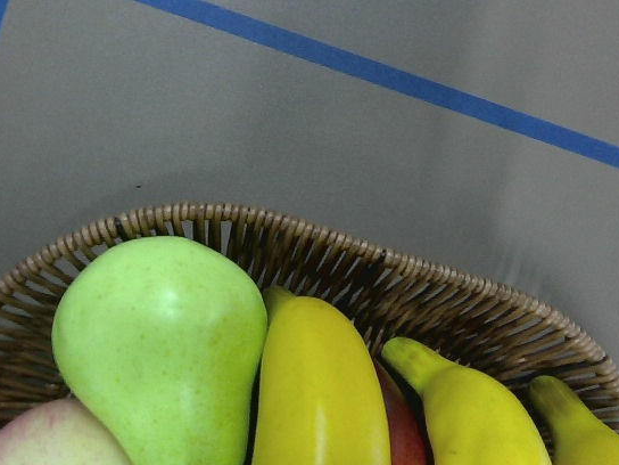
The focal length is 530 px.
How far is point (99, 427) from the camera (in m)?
0.176
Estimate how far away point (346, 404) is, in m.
0.147
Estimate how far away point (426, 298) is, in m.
0.222
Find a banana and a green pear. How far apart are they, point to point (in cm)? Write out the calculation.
Banana: at (488, 447), depth: about 17.6 cm
Green pear: at (159, 329), depth: about 16.3 cm
Difference in the image plane: about 11.6 cm
Depth difference = 17.6 - 16.3 = 1.3 cm
Distance = sqrt(difference in the image plane^2 + depth difference^2) = sqrt(11.6^2 + 1.3^2) = 11.7 cm
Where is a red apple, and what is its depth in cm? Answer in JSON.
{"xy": [412, 462], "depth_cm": 19.1}
